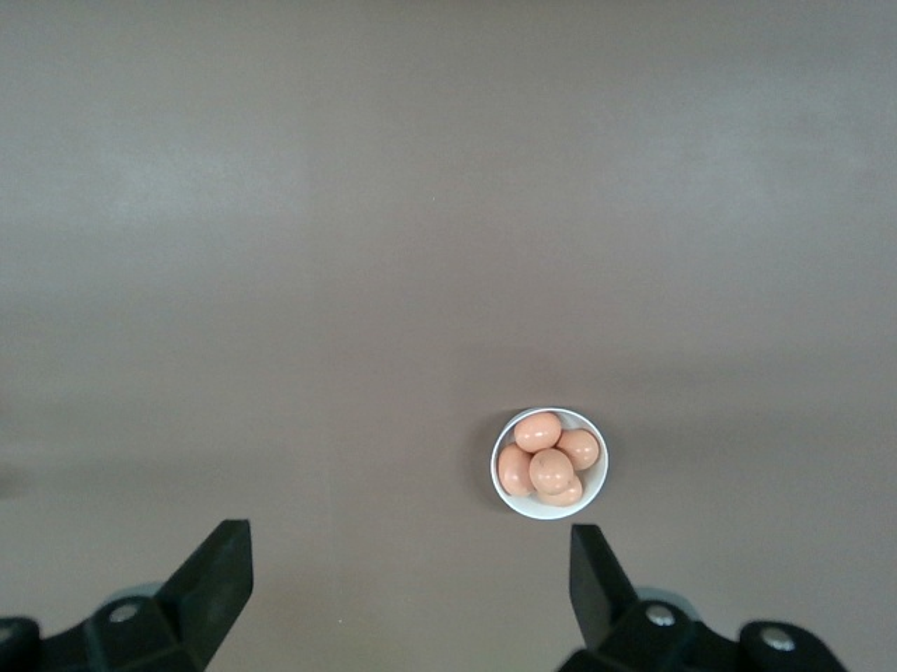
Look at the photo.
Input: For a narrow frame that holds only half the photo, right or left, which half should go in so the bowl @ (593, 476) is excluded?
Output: left
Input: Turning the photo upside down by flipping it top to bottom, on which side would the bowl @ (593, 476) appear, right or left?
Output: right
